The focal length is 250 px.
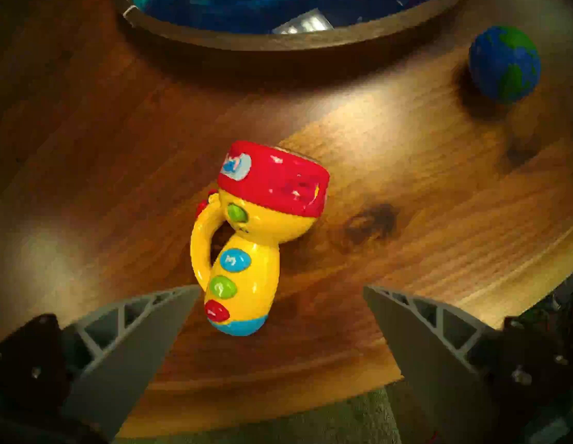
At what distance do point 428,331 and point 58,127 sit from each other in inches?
15.39

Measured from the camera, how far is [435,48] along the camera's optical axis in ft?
0.67

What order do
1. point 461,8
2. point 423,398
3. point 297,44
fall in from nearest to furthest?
point 423,398 → point 297,44 → point 461,8

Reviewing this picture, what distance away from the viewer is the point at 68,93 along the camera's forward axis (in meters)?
0.24

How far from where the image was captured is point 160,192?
236mm

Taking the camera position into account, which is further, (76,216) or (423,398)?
(76,216)

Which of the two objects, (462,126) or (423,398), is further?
(462,126)

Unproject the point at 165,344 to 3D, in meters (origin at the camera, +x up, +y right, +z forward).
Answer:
(-0.046, -0.045, 0.087)

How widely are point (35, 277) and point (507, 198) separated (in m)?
0.54

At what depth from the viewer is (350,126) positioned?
0.22 m

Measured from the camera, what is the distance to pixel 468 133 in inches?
8.08

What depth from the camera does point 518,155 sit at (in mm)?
200

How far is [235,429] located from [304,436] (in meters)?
0.07

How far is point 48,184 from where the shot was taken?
252mm

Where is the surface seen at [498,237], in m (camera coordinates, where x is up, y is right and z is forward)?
(-0.014, 0.192, 0.205)

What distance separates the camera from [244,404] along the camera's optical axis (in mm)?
235

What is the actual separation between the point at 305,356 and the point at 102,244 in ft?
0.78

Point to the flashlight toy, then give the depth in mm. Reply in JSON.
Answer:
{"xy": [254, 236], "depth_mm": 168}
